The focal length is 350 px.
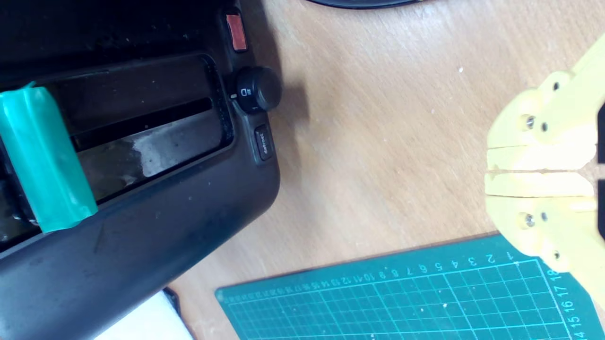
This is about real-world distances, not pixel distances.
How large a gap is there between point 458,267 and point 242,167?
205 millimetres

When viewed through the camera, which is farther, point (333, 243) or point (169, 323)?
point (169, 323)

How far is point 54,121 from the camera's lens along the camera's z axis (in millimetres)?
150

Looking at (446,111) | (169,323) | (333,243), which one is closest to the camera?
(446,111)

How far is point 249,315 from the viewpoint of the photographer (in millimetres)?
510

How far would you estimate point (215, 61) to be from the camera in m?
0.267

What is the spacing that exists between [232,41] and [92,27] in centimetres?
10.9

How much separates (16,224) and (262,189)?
0.598 ft

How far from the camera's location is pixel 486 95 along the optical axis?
0.250 metres

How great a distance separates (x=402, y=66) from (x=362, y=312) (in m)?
0.260

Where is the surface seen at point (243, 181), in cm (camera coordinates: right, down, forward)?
(-4.1, 0.1, 29.5)

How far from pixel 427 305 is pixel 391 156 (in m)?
0.150

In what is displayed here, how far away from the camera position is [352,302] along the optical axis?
0.388m

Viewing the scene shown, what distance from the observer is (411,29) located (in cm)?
26.2

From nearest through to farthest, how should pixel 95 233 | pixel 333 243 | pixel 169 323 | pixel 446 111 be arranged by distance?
1. pixel 95 233
2. pixel 446 111
3. pixel 333 243
4. pixel 169 323

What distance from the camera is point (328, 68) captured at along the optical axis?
0.309 metres

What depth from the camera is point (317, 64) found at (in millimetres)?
314

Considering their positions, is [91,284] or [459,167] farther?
[459,167]

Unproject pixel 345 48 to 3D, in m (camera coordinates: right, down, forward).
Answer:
(0.045, -0.111, 0.296)

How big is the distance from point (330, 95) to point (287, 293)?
0.260 metres

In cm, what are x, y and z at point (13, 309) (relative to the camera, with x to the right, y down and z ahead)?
(-13.7, 6.3, 16.9)

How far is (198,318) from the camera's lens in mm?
601
